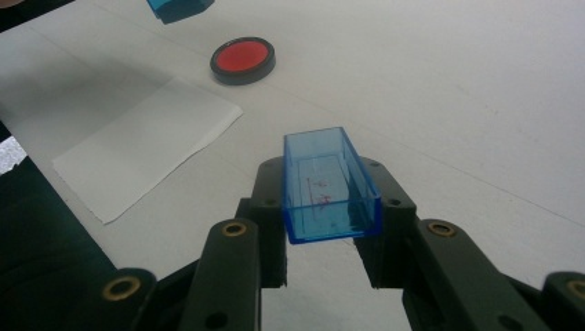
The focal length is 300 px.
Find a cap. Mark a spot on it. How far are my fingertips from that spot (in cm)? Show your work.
Where the fingertips would meet: pixel (315, 182), depth ≈ 11.2 cm
Cap: pixel (330, 185), depth ≈ 8.7 cm
Forward = object depth - fingertip depth = 8.7 - 11.2 = -2.5 cm
Right of the fingertips ≈ 0.2 cm
Down from the fingertips ≈ -0.1 cm
Distance = sqrt(forward^2 + right^2 + down^2) = sqrt((-2.5)^2 + 0.2^2 + (-0.1)^2) = 2.5 cm
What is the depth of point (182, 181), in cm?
24.0
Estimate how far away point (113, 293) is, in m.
0.055
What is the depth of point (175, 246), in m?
0.207
